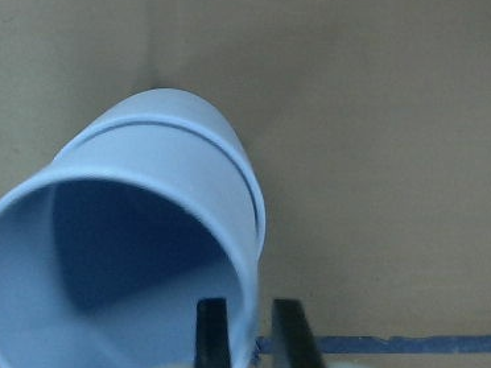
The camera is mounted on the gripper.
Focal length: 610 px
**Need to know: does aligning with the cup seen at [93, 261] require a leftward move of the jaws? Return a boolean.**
True

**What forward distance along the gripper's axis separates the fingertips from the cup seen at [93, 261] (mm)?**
Roughly 59 mm ahead of the tips.

